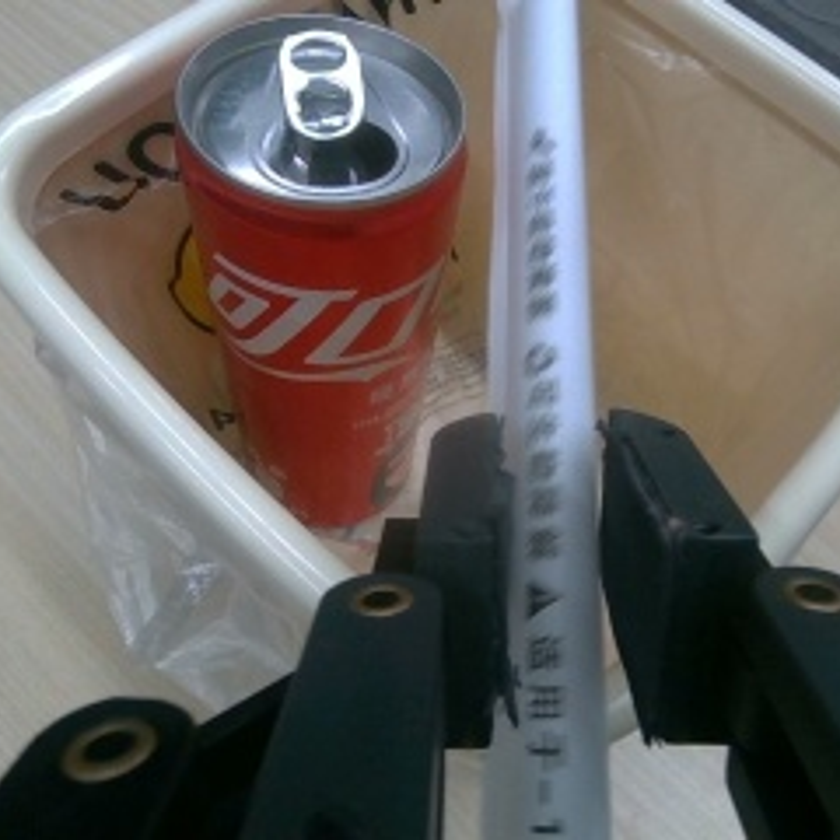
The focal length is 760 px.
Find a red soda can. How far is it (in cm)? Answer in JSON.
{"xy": [323, 299], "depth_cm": 15.0}
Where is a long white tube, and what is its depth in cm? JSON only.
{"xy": [547, 316], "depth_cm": 11.0}
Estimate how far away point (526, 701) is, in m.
0.09
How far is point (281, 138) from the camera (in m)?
0.14
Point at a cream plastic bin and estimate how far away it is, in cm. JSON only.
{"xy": [40, 134], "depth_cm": 14.4}
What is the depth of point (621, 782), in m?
0.24
